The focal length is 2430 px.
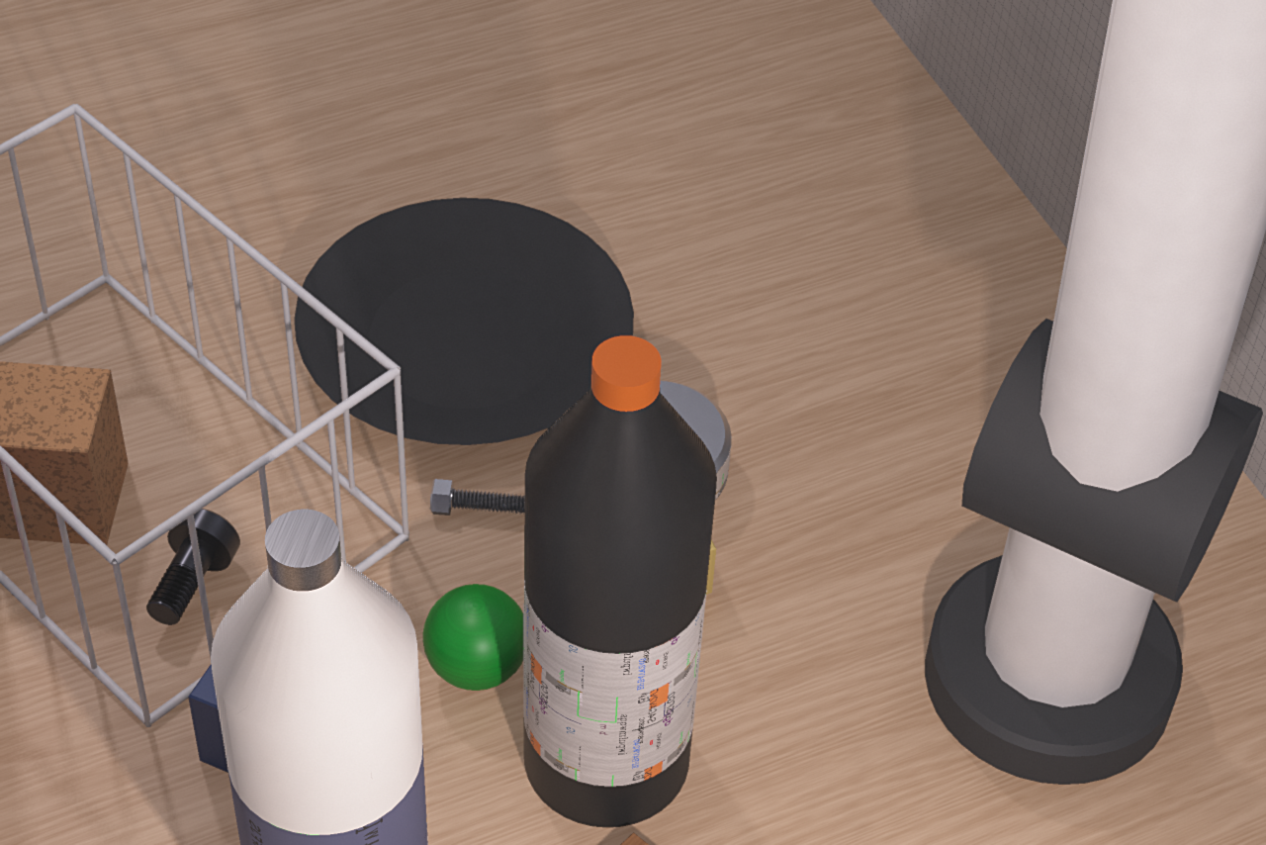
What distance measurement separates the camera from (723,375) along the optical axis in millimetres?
1469

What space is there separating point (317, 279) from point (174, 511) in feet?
0.592

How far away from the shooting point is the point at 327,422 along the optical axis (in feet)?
4.090

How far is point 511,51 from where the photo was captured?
1.655m

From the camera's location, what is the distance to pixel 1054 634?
123.5cm

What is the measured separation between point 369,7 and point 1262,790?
2.642ft

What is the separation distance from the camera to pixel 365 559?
1361 millimetres

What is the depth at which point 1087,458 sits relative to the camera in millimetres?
1123

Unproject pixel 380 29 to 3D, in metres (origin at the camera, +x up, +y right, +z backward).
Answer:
(0.269, -0.173, -1.665)

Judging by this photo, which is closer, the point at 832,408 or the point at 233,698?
the point at 233,698

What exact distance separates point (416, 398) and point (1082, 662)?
0.430 metres

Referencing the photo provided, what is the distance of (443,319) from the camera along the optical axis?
1485mm

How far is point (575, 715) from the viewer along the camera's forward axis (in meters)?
1.189

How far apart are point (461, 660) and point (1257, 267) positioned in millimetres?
492

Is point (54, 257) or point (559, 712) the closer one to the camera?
point (559, 712)

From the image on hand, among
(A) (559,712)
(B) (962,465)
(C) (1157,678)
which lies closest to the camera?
(A) (559,712)

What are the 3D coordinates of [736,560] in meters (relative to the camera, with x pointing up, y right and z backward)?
(-0.078, 0.058, -1.377)
